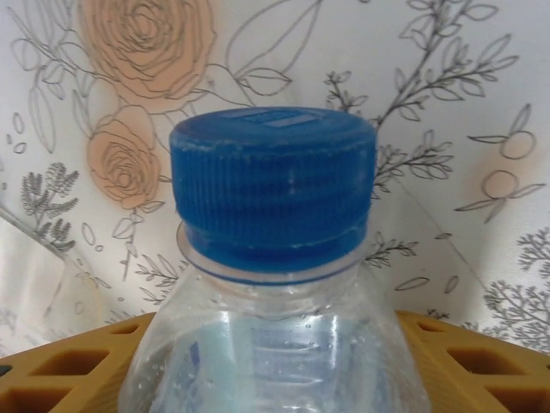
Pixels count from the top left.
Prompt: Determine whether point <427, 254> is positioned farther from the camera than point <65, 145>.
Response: No

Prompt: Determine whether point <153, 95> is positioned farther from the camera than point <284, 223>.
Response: Yes

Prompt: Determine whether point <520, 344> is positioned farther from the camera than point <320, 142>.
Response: Yes

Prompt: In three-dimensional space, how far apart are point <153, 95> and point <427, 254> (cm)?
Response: It comes to 8.4 centimetres.

